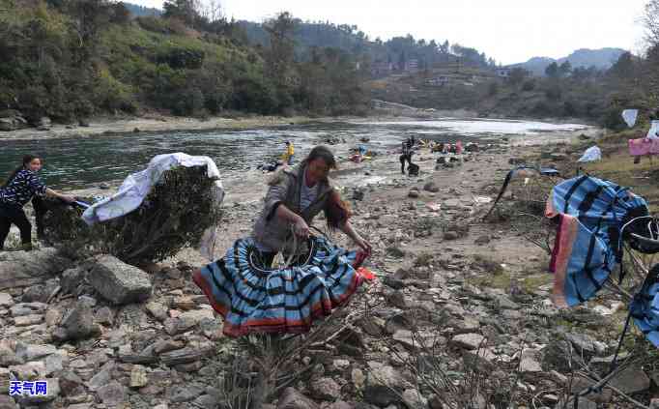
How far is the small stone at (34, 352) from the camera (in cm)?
338.1
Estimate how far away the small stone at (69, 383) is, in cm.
305.9
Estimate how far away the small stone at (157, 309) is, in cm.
426.6
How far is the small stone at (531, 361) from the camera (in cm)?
356.2
